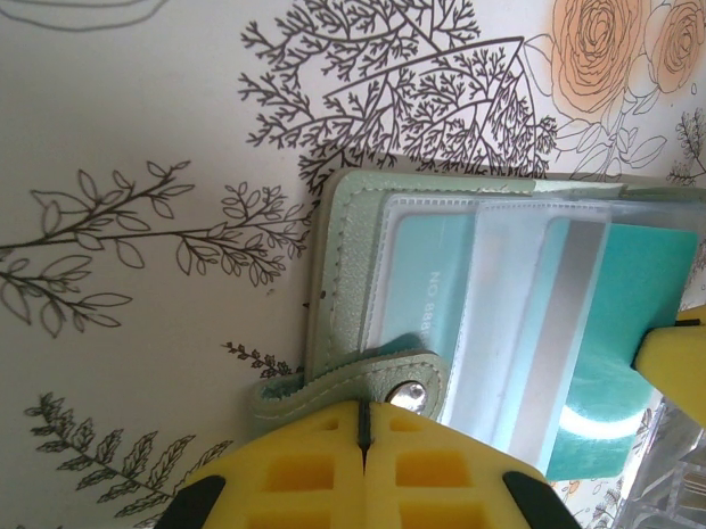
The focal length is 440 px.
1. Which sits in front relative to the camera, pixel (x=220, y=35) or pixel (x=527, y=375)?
pixel (x=220, y=35)
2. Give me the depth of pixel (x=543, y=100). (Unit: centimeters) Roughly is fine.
10
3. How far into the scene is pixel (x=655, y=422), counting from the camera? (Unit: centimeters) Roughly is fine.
23
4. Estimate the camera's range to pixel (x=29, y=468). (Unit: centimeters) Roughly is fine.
7
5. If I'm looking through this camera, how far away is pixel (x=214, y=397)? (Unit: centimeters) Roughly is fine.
8
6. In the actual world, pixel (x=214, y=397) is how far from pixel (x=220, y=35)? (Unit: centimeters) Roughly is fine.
6
